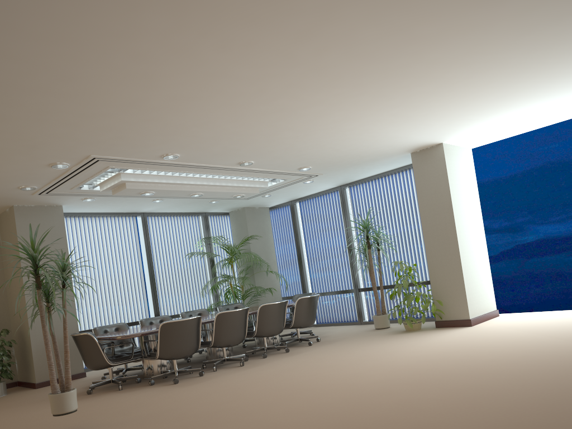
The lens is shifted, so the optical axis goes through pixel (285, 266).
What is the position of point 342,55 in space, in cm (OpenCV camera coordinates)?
(50, -185, 432)

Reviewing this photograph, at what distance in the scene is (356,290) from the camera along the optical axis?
10.6 metres

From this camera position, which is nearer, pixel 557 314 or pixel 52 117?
pixel 52 117

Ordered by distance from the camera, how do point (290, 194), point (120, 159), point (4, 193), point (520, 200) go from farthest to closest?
point (520, 200), point (290, 194), point (4, 193), point (120, 159)

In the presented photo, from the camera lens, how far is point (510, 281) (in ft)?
104

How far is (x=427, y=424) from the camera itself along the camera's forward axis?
3516mm

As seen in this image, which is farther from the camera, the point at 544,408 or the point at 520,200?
the point at 520,200

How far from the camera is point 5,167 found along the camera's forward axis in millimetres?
6102

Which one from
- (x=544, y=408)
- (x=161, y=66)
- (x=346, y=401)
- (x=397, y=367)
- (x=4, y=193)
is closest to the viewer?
(x=544, y=408)

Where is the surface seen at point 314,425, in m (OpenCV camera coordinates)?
(0.23, 1.25, 3.87)

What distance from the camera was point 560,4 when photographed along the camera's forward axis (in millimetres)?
3964

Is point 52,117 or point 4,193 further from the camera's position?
point 4,193

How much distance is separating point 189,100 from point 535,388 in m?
4.05

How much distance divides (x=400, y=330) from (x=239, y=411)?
4.83 m

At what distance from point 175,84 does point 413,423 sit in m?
3.47

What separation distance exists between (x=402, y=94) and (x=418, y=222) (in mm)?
4443

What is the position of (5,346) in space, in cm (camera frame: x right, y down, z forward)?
(-491, 140, 863)

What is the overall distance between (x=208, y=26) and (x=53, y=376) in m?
3.43

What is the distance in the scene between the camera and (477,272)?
840 centimetres

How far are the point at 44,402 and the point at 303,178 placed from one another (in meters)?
5.66

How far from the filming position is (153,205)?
9.87m

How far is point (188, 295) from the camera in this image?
11.2 meters

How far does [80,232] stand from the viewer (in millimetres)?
9671
